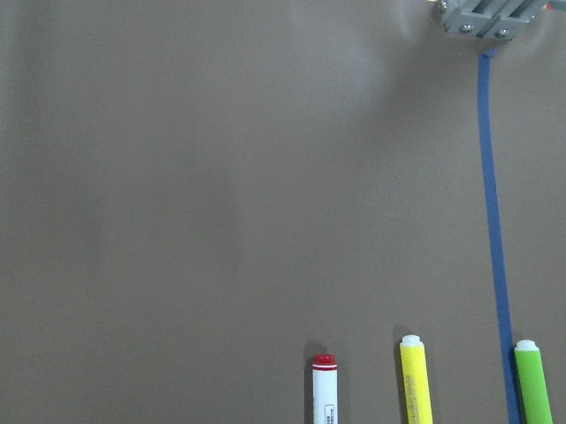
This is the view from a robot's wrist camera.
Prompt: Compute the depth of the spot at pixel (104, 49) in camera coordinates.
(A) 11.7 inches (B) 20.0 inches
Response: A

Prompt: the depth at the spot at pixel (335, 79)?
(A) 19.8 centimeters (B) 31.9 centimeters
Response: B

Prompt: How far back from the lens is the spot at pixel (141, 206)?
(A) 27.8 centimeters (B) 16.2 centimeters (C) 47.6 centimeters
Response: A

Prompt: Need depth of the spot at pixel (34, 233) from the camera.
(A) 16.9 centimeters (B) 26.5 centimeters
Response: B

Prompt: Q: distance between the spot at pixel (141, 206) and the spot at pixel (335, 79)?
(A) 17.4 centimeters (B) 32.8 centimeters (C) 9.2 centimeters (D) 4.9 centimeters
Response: A

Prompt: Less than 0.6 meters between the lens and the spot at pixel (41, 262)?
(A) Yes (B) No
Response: A

